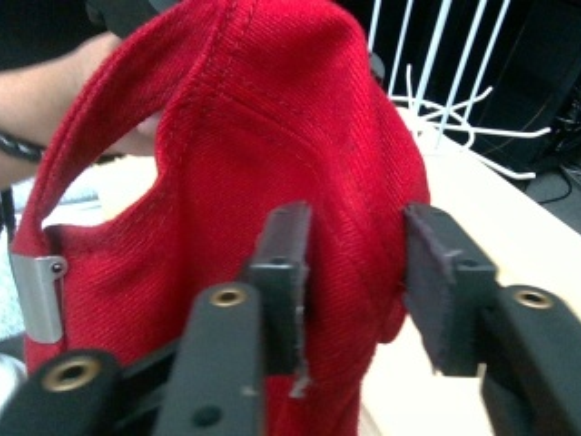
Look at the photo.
the depth at the metal buckle at (39, 295)?
approx. 111 mm
Looking at this photo, what's the depth of the spot at pixel (447, 198)?
approx. 587 mm
The spot at pixel (494, 84) is how far from the camera?
approx. 1506 mm
Which sits in front relative to the camera, the spot at pixel (344, 242) or the spot at pixel (556, 197)?
the spot at pixel (344, 242)
I need to know which of the spot at pixel (536, 138) and the spot at pixel (478, 213) is farther from the camera.
the spot at pixel (536, 138)
